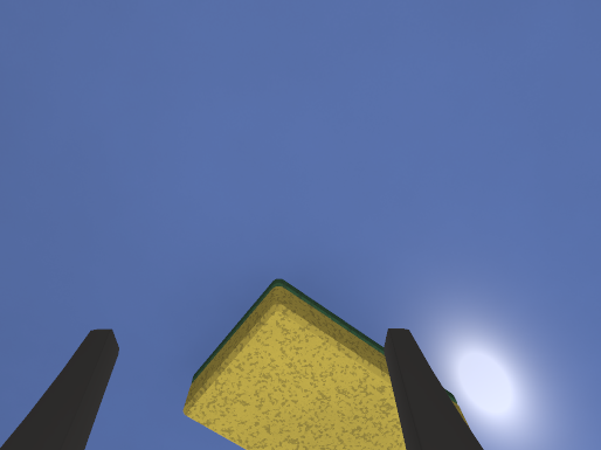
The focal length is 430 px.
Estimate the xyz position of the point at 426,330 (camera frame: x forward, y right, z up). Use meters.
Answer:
(0.201, 0.058, -0.049)

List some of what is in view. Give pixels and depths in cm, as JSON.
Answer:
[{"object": "sponge", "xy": [306, 399], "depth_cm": 18.3}]

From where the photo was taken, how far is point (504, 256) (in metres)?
0.188

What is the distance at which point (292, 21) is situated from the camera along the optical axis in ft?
0.503

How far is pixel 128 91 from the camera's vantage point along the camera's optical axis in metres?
0.160

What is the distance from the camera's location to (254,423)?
7.38 inches

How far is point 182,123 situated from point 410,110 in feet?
0.287

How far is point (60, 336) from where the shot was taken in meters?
0.198

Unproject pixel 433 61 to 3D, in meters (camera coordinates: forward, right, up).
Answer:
(0.160, 0.048, 0.060)

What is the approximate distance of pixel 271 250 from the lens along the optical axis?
185mm

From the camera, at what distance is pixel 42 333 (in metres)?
0.197

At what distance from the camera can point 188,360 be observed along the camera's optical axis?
20.4cm
